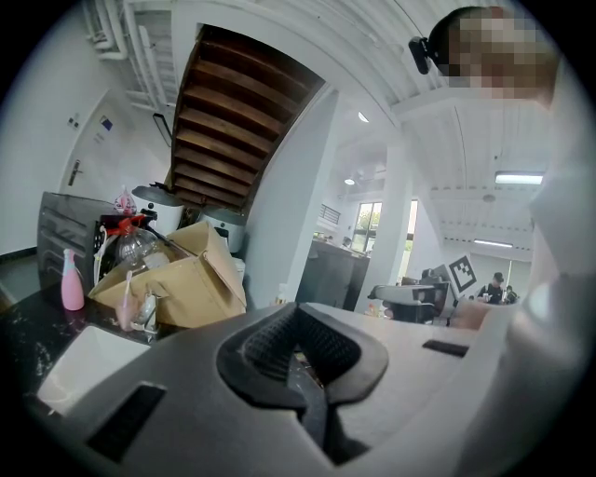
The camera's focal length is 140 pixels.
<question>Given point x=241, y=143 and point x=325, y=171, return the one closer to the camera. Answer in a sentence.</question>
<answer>Point x=325, y=171 is closest.</answer>
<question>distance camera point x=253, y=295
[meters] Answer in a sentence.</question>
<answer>It's about 1.28 m away.</answer>
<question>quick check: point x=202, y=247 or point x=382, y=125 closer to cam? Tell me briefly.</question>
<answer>point x=202, y=247</answer>
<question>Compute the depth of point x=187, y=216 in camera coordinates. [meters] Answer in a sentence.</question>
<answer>I'd estimate 2.08 m.</answer>
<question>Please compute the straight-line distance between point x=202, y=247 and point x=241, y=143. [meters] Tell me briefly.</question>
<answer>About 1.47 m, straight-line.</answer>
